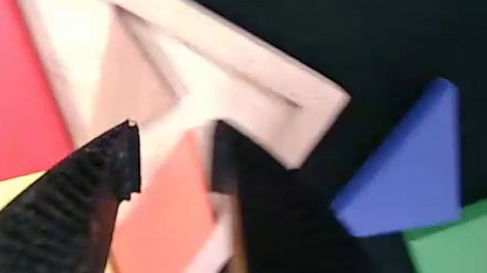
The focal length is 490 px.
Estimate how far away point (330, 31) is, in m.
0.149
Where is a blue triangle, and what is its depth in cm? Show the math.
Location: (405, 189)
Endpoints: (383, 142), (460, 207)
Span in pixels = √((460 − 383)² + (207 − 142)²) = 101 px
Real span ≈ 3.2 cm
Distance = focal length × real span ÷ span in pixels = 490 × 3.2 ÷ 101 = 15.5 cm
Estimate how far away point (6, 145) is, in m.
0.153
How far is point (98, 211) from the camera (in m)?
0.098
